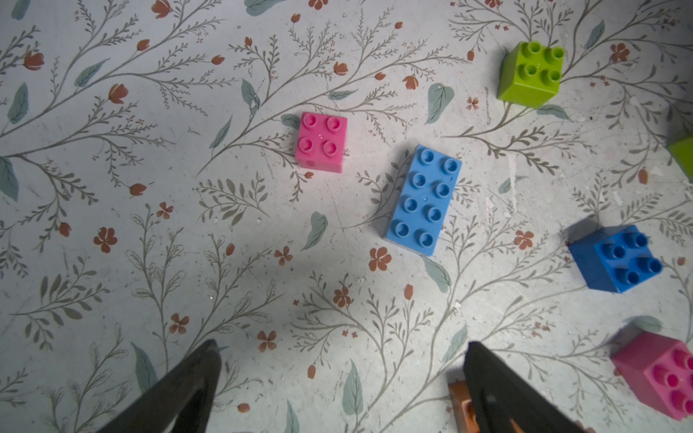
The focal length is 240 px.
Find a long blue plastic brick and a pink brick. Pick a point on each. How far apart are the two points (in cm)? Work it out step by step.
Long blue plastic brick: at (415, 227), depth ~ 15.6 cm
Pink brick: at (323, 130), depth ~ 16.4 cm
Offset in the image plane ~ 8.5 cm
Depth offset = 16.4 - 15.6 = 0.8 cm
Total distance = sqrt(offset in the image plane**2 + depth offset**2) = sqrt(8.5**2 + 0.8**2) = 8.5 cm
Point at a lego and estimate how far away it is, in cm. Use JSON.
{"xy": [532, 66], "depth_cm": 16.6}
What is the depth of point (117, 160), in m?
0.18
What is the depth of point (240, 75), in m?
0.19
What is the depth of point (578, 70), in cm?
19.0
